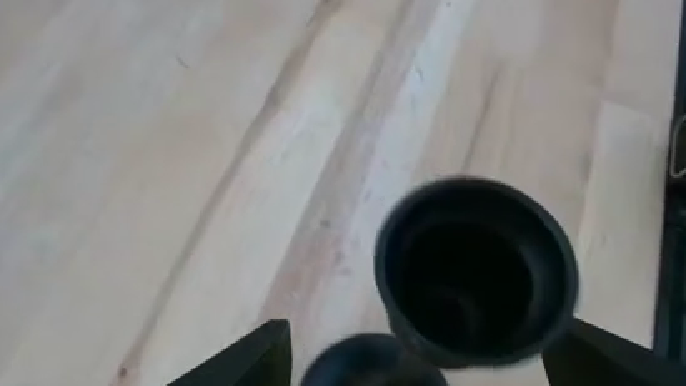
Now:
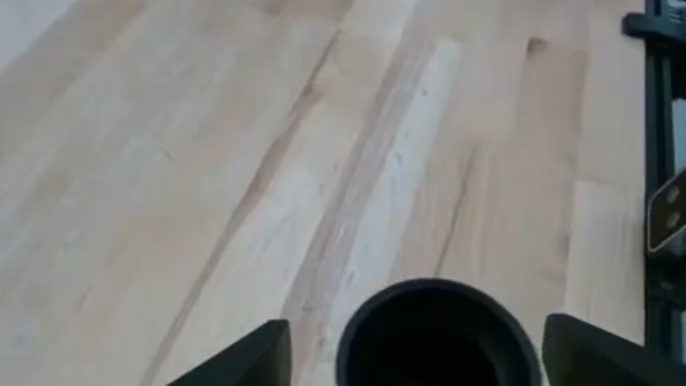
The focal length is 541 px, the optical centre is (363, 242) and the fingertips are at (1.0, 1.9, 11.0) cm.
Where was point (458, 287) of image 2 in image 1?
[493, 185]
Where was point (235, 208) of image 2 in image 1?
[252, 121]
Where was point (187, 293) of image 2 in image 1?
[202, 208]
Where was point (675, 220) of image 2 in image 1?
out of view
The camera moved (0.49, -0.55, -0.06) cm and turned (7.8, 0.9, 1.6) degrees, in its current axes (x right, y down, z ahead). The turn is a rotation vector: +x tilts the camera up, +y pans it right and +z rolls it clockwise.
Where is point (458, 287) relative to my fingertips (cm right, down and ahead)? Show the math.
Match in image 1: (493, 185)
Lens distortion: small
Without the rotation = (493, 185) rotated by (-7.8, -0.9, -1.6) degrees = (483, 255)
Disparity in y = 255 - 287 = -32 px
Pixels from centre = 255 - 242 = 13 px
Depth = (focal length * move down - pixels from centre * move ahead) / disparity = (541 * (-0.55) - 13 * (-0.06)) / (-32) = (-297.55 - (-0.78)) / (-32) = -296.77 / (-32) = 9.3 cm
Right of the camera = (x - centre x) * depth / focal length = (458 - 363) * 9.3 / 541 = 1.6 cm
Down from the camera = (y - centre y) * depth / focal length = (287 - 242) * 9.3 / 541 = 0.8 cm
Offset = (right, down, depth) - fingertips = (1.6, 0.8, 9.3) - (1.0, 1.9, 11.0) = (0.6, -1.1, -1.7) cm
If I closed now, would that point be between the fingertips? maybe
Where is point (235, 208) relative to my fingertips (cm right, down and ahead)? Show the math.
Match in image 1: (252, 121)
Lens distortion: small
Without the rotation = (252, 121) rotated by (-7.8, -0.9, -1.6) degrees = (243, 199)
Disparity in y = 199 - 208 = -9 px, too small to triangulate
Depth by eye ~ 30.6 cm
Right of the camera = (x - centre x) * depth / focal length = (235 - 363) * 30.6 / 541 = -7.2 cm
Down from the camera = (y - centre y) * depth / focal length = (208 - 242) * 30.6 / 541 = -1.9 cm
Offset = (right, down, depth) - fingertips = (-7.2, -1.9, 30.6) - (1.0, 1.9, 11.0) = (-8.2, -3.8, 19.6) cm
If I closed now, would that point be between the fingertips? no
